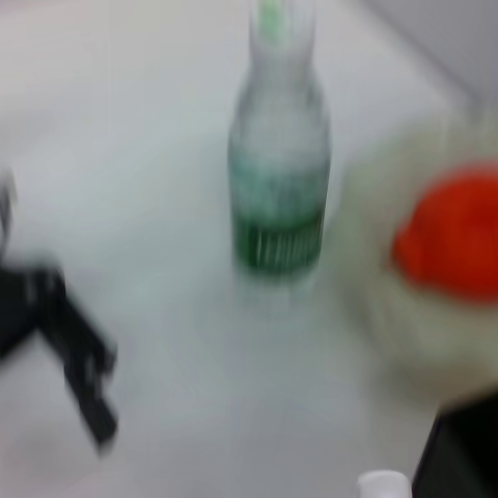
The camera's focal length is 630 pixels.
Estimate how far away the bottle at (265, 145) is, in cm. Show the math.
True span ≈ 5.7 cm
Edge pixels: (228, 145), (330, 145)
Apparent span = 330 - 228 = 102 px
Depth = focal length · true span / apparent span = 630 · 5.7 / 102 = 35.2 cm
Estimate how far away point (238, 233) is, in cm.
39.1
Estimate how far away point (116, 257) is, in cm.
45.6
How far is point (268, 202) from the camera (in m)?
0.357
